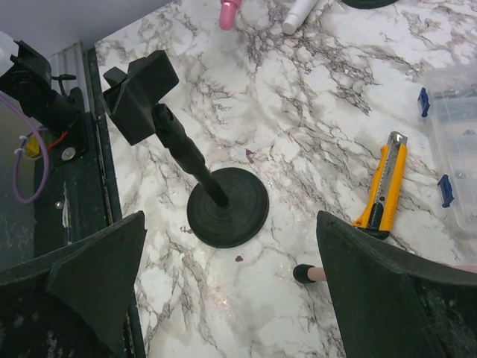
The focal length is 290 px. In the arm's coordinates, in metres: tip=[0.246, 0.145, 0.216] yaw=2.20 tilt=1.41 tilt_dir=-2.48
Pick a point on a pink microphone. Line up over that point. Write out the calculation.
Pink microphone: at (229, 14)
Where the gripper would land: (283, 291)
Error right in the picture: about -0.039 m
Error up in the picture: about 0.400 m
Picture right, in the arm's axes = (cos(yaw), sin(yaw)) = (cos(2.20), sin(2.20)) = (-0.589, 0.808)
Picture up, in the arm's axes = (-sin(yaw), cos(yaw)) = (-0.808, -0.589)
Move = error right * picture right + error up * picture up = -0.039 * (-0.589, 0.808) + 0.400 * (-0.808, -0.589) = (-0.300, -0.267) m
Goal = tip + move = (0.246, 0.145) + (-0.300, -0.267) = (-0.054, -0.122) m
Distance to move = sqrt((-0.300)^2 + (-0.267)^2) = 0.402 m
Lined up before the move (within 0.02 m)? 0.402 >= 0.02, so no
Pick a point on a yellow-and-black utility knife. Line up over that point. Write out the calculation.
Yellow-and-black utility knife: at (375, 221)
Where the gripper would land: (283, 291)
Error right in the picture: about 0.106 m
Error up in the picture: about 0.060 m
Picture right, in the arm's axes = (cos(yaw), sin(yaw)) = (cos(2.20), sin(2.20)) = (-0.589, 0.808)
Picture up, in the arm's axes = (-sin(yaw), cos(yaw)) = (-0.808, -0.589)
Move = error right * picture right + error up * picture up = 0.106 * (-0.589, 0.808) + 0.060 * (-0.808, -0.589) = (-0.111, 0.050) m
Goal = tip + move = (0.246, 0.145) + (-0.111, 0.050) = (0.135, 0.195) m
Distance to move = sqrt((-0.111)^2 + 0.050^2) = 0.122 m
Lined up before the move (within 0.02 m)? 0.122 >= 0.02, so no
